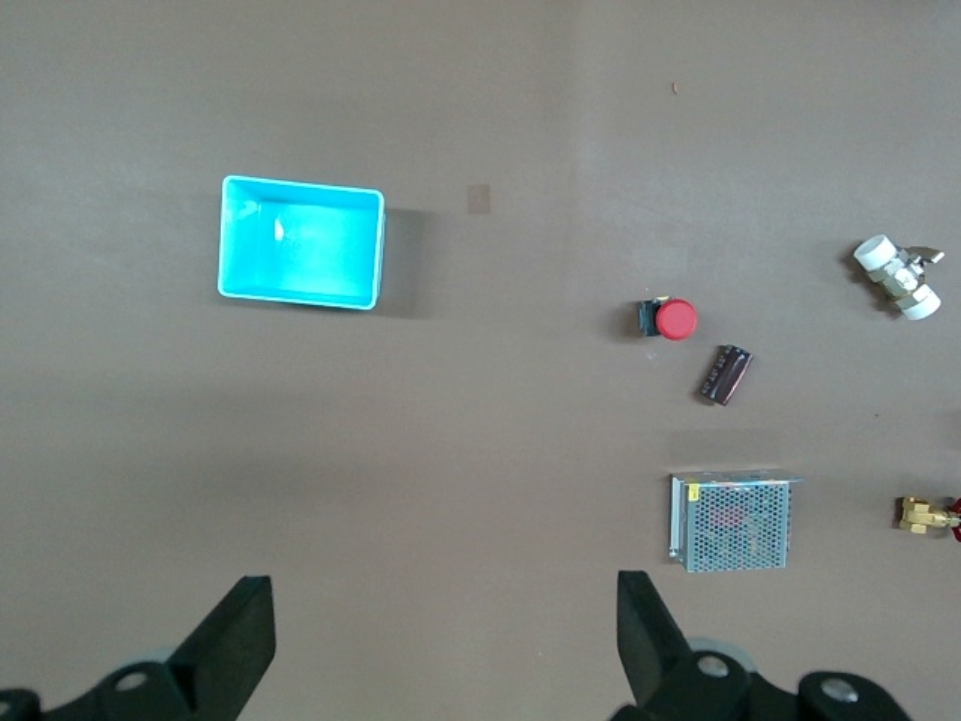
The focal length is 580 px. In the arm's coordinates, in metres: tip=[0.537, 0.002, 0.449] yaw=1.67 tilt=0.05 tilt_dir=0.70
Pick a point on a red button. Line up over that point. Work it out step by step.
Red button: pixel (676, 319)
Going straight down, the gripper lands at: (462, 369)
Offset right in the picture ≈ 0.201 m
Offset up in the picture ≈ 0.053 m
Picture right, in the arm's axes = (cos(yaw), sin(yaw)) = (cos(1.67), sin(1.67)) = (-0.099, 0.995)
Picture up, in the arm's axes = (-sin(yaw), cos(yaw)) = (-0.995, -0.099)
Move = offset right × picture right + offset up × picture up = 0.201 × (-0.099, 0.995) + 0.053 × (-0.995, -0.099) = (-0.073, 0.195) m
Target = tip + move = (0.537, 0.002) + (-0.073, 0.195) = (0.464, 0.197) m
Length of the move = √((-0.073)² + 0.195²) = 0.208 m
Already lined up (within 0.02 m)? 0.208 ≥ 0.02, so no
